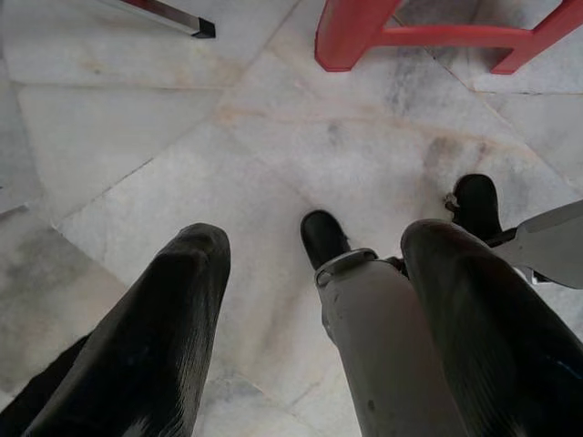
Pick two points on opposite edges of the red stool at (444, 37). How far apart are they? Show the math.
Real size ≈ 33.7 cm
Edge pixels: (316, 37), (563, 37)
Size in pixels = 563 - 316 = 247 px
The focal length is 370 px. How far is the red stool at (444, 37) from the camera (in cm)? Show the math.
Distance = focal length * real size / size in pixels = 370 * 33.7 / 247 = 50.5 cm
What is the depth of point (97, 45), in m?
0.60
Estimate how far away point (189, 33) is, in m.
0.58
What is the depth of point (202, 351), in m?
0.08
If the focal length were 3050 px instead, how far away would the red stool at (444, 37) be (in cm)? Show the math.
Distance = focal length * real size / size in pixels = 3050 * 33.7 / 247 = 416.1 cm
